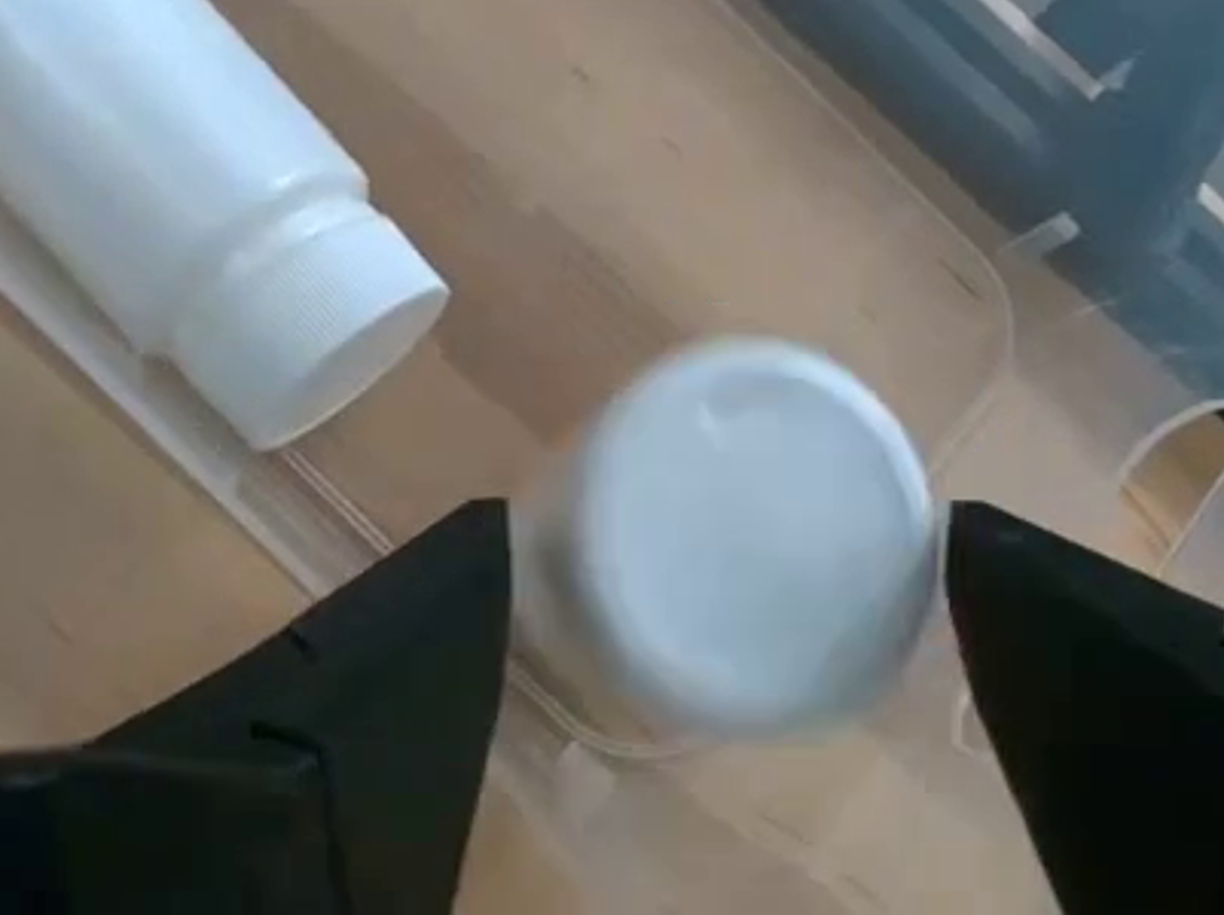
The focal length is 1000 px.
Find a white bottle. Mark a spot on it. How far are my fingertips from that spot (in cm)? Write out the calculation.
Where the fingertips would meet: at (746, 539), depth: about 10.9 cm
White bottle: at (138, 135), depth: about 12.2 cm
Forward = object depth - fingertip depth = 12.2 - 10.9 = 1.3 cm
Right of the fingertips: about -7.4 cm
Down from the fingertips: about -4.8 cm
Total distance = sqrt(forward^2 + right^2 + down^2) = sqrt(1.3^2 + (-7.4)^2 + (-4.8)^2) = 8.9 cm
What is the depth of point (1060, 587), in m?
0.082
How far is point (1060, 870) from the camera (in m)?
0.083
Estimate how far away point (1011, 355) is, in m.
0.192
